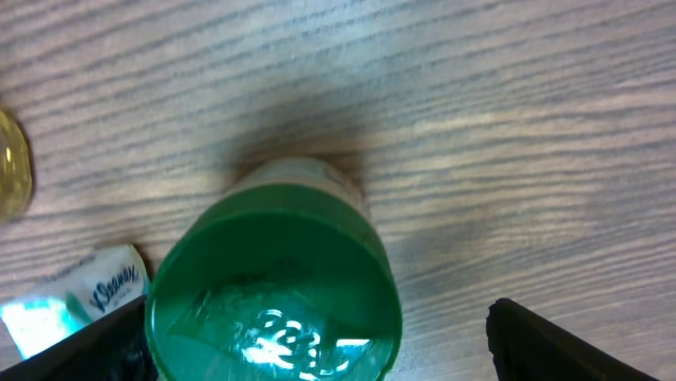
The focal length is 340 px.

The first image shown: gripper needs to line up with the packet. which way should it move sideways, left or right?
left
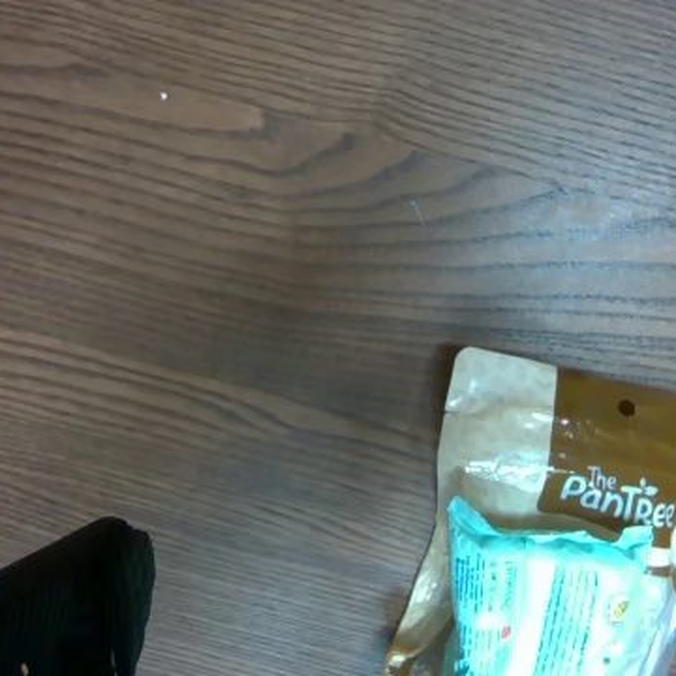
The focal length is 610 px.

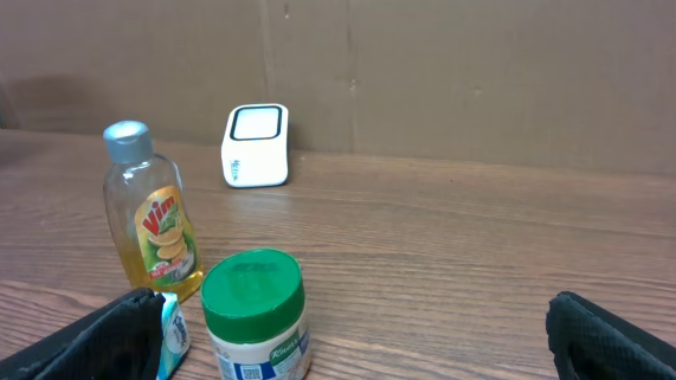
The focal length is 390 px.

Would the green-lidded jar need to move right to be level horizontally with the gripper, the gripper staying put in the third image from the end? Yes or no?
yes
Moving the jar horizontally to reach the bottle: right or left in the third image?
left
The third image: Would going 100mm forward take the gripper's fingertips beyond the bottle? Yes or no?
no
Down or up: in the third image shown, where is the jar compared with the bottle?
down
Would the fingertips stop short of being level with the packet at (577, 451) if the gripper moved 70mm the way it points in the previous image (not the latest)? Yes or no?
yes
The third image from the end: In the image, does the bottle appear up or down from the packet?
up
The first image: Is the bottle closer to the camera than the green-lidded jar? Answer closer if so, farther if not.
farther
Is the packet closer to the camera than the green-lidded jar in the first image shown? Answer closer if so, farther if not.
farther
